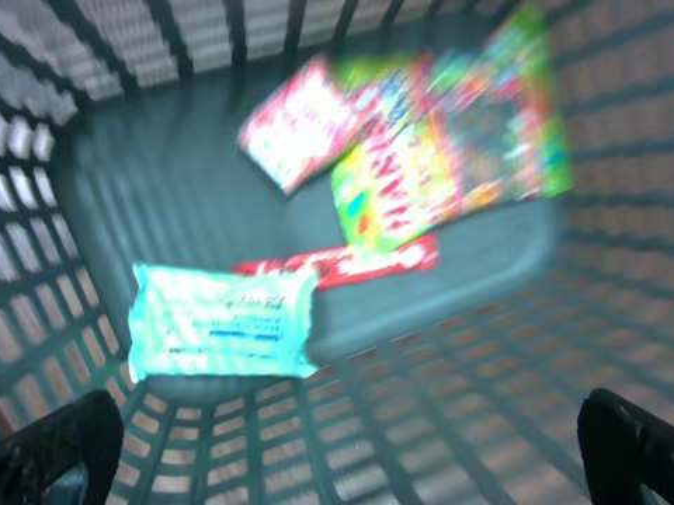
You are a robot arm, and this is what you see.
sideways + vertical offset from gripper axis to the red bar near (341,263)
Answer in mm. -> You'd move 10 mm to the left and 83 mm down.
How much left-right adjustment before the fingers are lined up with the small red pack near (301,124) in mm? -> Should be 36 mm to the left.
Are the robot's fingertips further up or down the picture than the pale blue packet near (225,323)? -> In the picture, the robot's fingertips appear further down.
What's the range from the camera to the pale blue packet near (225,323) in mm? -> Its depth is about 318 mm.
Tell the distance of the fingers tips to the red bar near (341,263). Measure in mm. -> I'd put it at 246 mm.
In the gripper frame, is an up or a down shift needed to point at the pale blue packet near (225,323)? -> Go down.
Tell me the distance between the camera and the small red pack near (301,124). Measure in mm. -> 304 mm from the camera.
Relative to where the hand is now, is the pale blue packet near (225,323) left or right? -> Left, that's it.
